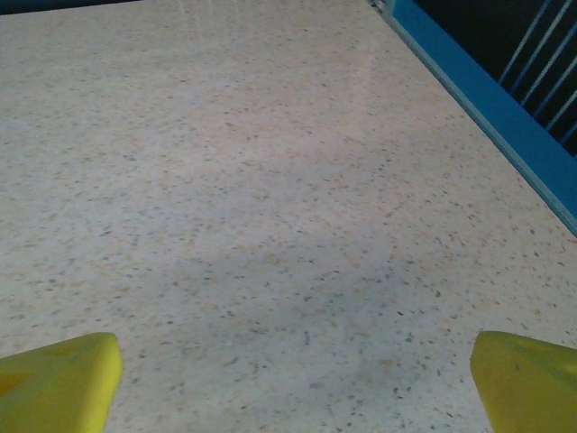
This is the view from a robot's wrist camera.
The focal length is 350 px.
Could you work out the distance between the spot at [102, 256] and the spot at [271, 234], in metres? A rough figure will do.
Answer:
My estimate is 0.11m.
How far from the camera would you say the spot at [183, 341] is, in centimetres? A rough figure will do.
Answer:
The camera is 20cm from the spot at [183, 341].
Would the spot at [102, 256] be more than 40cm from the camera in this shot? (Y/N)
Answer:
N.
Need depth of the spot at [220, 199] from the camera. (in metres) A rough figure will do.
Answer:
0.26m, roughly.
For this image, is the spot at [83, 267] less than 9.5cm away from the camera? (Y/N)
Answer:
N.
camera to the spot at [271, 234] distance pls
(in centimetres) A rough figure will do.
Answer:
Roughly 24cm from the viewpoint.
